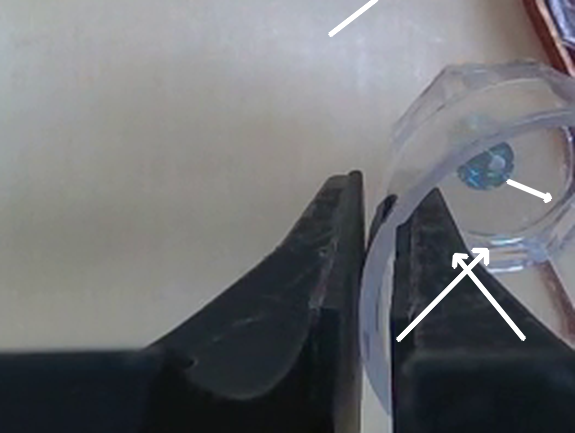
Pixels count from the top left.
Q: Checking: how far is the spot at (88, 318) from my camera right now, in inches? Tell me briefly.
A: I'd say 10.1 inches.
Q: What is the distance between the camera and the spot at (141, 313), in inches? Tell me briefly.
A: About 10.2 inches.
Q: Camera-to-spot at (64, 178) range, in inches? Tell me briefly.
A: Around 9.9 inches.
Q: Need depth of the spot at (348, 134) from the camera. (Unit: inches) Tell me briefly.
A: That's 10.7 inches.
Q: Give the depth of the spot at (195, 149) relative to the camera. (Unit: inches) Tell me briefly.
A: About 10.2 inches from the camera.
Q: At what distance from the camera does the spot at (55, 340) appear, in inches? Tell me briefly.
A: Looks like 10.0 inches.
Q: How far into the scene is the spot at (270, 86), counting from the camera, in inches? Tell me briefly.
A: Close to 10.4 inches.
